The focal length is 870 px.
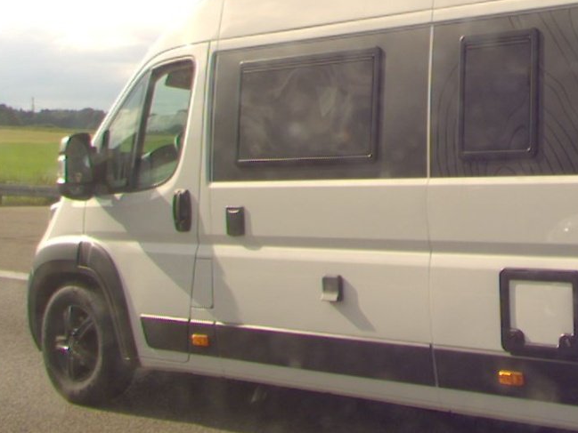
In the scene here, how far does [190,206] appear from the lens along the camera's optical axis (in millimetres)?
4856

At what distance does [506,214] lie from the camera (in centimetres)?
352

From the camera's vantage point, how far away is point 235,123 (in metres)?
4.75

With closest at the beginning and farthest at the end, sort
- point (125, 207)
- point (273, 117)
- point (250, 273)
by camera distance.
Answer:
point (250, 273), point (273, 117), point (125, 207)

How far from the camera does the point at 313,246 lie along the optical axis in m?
4.31

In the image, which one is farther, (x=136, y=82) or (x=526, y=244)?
(x=136, y=82)

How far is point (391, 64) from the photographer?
404 cm

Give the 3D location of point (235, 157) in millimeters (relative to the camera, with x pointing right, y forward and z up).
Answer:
(-268, 4789, 300)

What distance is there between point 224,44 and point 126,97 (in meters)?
0.87

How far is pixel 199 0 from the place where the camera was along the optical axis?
5.02 metres

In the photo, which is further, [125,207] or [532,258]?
[125,207]

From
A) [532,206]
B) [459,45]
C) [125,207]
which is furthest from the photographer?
[125,207]

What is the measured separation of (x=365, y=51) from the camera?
13.6 ft

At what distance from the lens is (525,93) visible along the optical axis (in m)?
3.84

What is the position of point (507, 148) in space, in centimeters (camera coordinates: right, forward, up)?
(88, 352, 26)

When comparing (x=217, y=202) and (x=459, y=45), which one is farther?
(x=217, y=202)

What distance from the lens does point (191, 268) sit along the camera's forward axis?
4945 millimetres

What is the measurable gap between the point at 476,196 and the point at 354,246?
29.2 inches

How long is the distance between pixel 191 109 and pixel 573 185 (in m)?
2.29

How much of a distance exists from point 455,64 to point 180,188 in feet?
6.16

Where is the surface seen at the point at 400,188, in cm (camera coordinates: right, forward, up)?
(49, 393, 11)

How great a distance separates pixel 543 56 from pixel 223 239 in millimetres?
2044

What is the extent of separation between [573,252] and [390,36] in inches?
51.7
